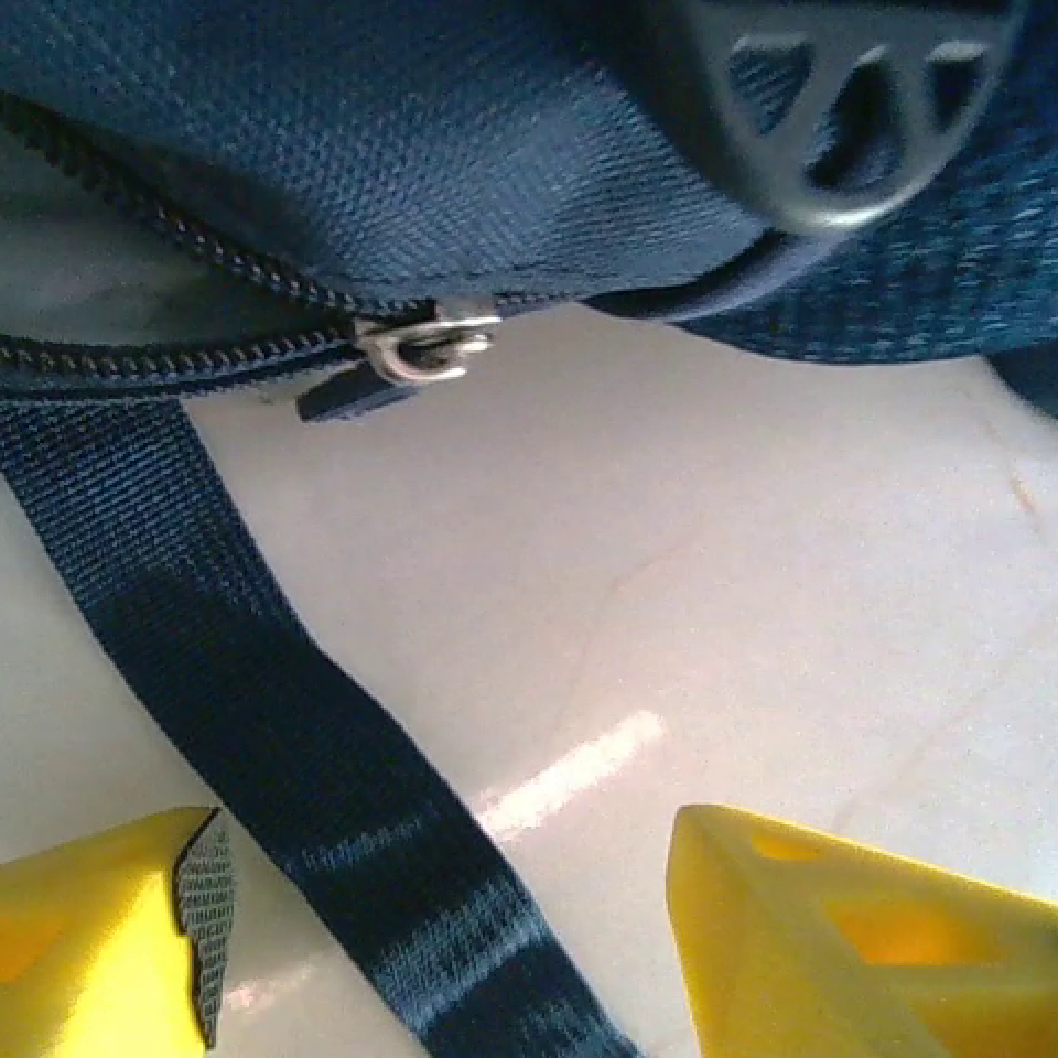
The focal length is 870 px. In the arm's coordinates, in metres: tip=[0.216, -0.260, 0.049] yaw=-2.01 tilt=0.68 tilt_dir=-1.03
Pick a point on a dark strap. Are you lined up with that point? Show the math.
Dark strap: pixel (239, 706)
Spot straight below the gripper: (363, 799)
Gap right in the picture ≈ -0.018 m
Gap up in the picture ≈ 0.014 m
Picture right, in the arm's axes = (cos(yaw), sin(yaw)) = (cos(-2.01), sin(-2.01)) = (-0.425, -0.905)
Picture up, in the arm's axes = (-sin(yaw), cos(yaw)) = (0.905, -0.425)
Move = gap right × picture right + gap up × picture up = -0.018 × (-0.425, -0.905) + 0.014 × (0.905, -0.425) = (0.020, 0.010) m
New position = tip + move = (0.216, -0.260) + (0.020, 0.010) = (0.236, -0.250) m
Length of the move = √(0.020² + 0.010²) = 0.022 m
Lined up (within 0.02 m)? 0.022 ≥ 0.02, so no
